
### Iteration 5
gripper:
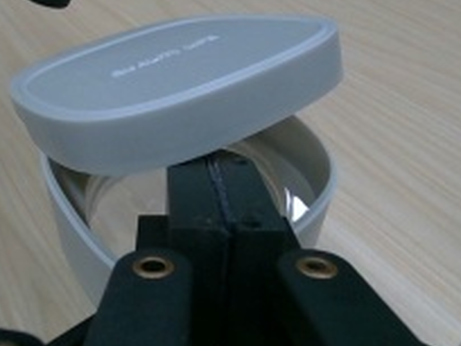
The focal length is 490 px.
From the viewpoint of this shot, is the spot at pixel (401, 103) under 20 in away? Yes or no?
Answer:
Yes.
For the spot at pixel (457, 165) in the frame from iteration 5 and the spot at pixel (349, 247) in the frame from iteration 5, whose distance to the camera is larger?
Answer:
The spot at pixel (457, 165) in the frame from iteration 5.

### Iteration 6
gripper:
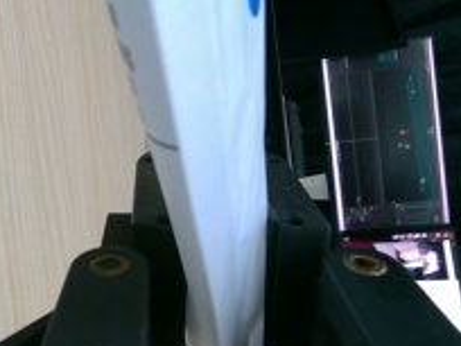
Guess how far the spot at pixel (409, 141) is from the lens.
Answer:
63.9 in.
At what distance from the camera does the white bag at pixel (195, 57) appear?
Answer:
2.0 in.
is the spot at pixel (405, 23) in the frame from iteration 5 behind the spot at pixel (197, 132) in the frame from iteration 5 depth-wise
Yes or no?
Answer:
Yes.
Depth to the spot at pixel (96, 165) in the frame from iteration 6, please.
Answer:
14.9 in.

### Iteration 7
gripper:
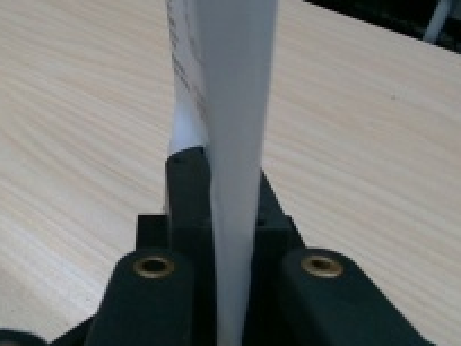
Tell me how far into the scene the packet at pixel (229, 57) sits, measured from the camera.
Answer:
2.5 in.
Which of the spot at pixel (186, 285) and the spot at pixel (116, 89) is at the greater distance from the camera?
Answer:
The spot at pixel (116, 89).
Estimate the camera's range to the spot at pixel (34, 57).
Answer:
13.9 in.
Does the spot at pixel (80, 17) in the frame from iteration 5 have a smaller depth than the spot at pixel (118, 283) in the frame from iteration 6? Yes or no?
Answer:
No.
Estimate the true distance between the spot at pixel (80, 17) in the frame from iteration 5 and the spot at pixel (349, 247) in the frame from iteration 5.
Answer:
10.5 in.
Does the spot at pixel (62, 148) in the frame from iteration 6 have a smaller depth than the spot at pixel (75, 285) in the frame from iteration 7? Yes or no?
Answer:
No.
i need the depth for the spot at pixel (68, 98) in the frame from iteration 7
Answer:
12.6 in.
